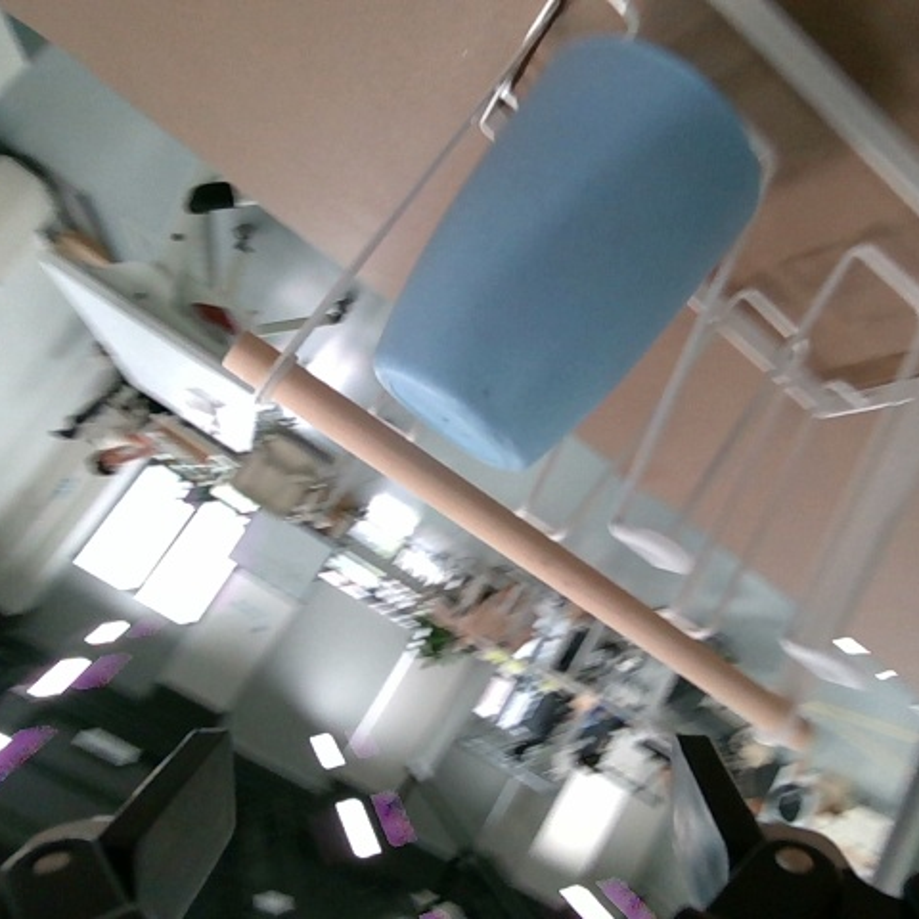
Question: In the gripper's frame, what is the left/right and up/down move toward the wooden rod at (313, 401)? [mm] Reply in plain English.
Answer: To line the gripper up with the wooden rod at (313, 401) in its own frame, it should move 48 mm to the left and 77 mm up.

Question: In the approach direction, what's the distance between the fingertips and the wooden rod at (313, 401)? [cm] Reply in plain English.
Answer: Along where the gripper points, the separation between its tips and the wooden rod at (313, 401) is 6.9 cm.

